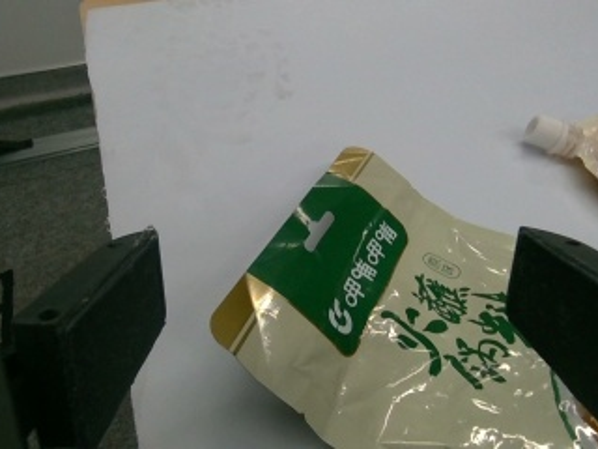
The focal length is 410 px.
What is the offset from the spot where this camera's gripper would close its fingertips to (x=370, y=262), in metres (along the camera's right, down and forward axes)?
(0.022, 0.009, 0.060)

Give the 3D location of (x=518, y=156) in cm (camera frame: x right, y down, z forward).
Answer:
(13.2, -4.1, 24.4)

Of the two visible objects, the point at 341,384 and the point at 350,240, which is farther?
the point at 350,240

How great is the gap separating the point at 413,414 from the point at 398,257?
6.6 centimetres

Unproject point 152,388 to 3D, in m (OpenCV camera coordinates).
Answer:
(-0.055, 0.061, 0.150)

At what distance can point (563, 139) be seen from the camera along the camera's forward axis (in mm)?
232

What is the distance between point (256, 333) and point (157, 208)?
4.26 inches

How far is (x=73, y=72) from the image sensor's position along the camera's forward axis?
1.309 meters

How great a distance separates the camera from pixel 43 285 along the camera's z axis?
87.9 cm

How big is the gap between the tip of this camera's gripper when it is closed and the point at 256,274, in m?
0.035

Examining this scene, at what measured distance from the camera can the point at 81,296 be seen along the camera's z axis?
0.218 feet

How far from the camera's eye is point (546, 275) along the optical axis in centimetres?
8.5

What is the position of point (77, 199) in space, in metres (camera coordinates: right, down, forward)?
(-0.572, -0.065, 1.037)

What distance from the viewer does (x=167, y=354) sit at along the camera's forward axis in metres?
0.159

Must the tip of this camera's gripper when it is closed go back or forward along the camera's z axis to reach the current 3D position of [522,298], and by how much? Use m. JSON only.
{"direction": "back", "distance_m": 0.022}

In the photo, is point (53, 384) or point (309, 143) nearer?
point (53, 384)

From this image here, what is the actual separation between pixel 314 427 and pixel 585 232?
0.558ft

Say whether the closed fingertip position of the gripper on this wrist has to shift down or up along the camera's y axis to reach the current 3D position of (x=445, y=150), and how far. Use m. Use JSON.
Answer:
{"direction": "up", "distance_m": 0.052}

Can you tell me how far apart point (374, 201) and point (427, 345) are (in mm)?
66

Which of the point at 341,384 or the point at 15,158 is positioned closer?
the point at 341,384

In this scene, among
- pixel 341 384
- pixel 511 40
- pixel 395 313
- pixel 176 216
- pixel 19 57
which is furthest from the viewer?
pixel 19 57

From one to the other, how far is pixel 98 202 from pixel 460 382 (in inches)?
41.65

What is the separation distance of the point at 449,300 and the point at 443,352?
0.025 meters

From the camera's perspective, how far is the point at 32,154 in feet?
3.735

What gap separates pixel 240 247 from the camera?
7.61 inches

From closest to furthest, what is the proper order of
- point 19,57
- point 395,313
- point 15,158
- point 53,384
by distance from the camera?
1. point 53,384
2. point 395,313
3. point 15,158
4. point 19,57

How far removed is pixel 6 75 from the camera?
1237 mm
